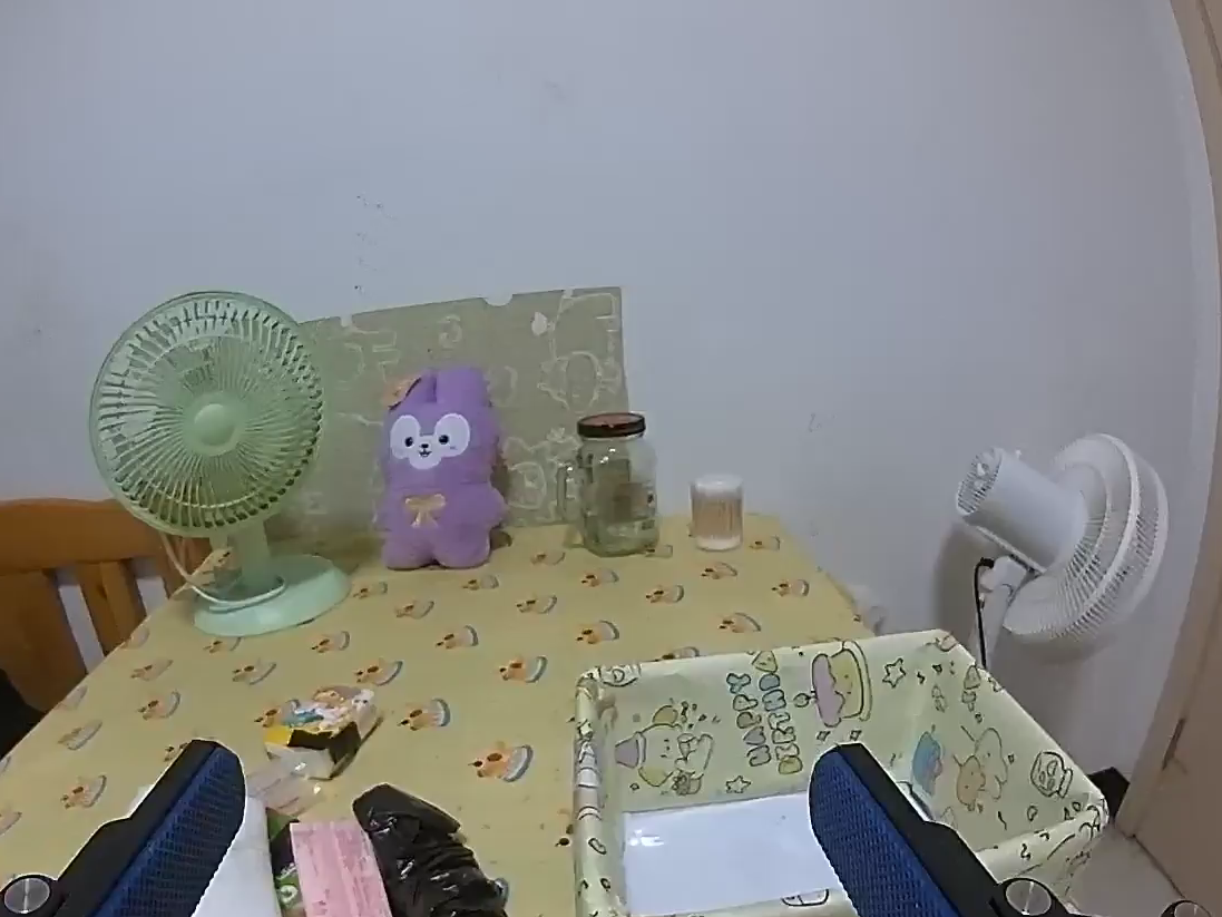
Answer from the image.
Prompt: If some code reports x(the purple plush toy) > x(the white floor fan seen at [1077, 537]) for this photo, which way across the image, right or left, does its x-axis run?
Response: left

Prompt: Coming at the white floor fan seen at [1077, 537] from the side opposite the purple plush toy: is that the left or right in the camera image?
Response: right

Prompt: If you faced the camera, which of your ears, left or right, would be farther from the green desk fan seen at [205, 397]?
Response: left

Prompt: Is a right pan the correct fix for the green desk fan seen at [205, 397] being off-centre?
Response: no

